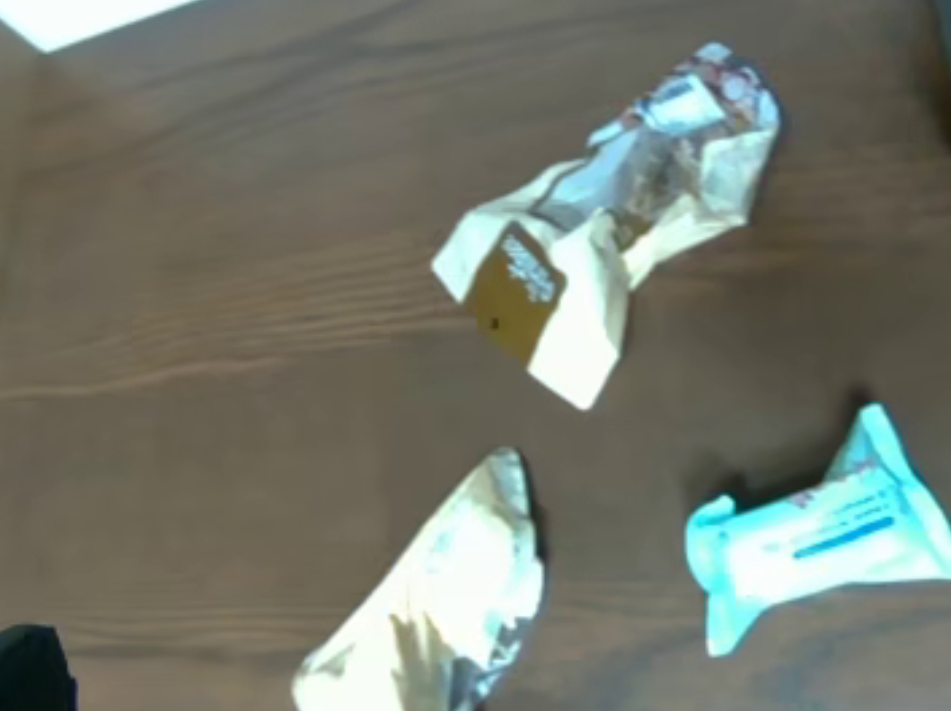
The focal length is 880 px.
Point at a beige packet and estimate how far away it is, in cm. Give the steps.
Pixel: (397, 680)
Edge pixels: (354, 611), (508, 667)
Size in the image = √((508 − 354)² + (667 − 611)²) = 164 px
True size ≈ 8.9 cm
Depth = focal length × true size ÷ size in the image = 880 × 8.9 ÷ 164 = 47.8 cm
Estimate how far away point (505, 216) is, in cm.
53.0
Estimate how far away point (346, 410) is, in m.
0.567
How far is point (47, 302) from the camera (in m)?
0.706
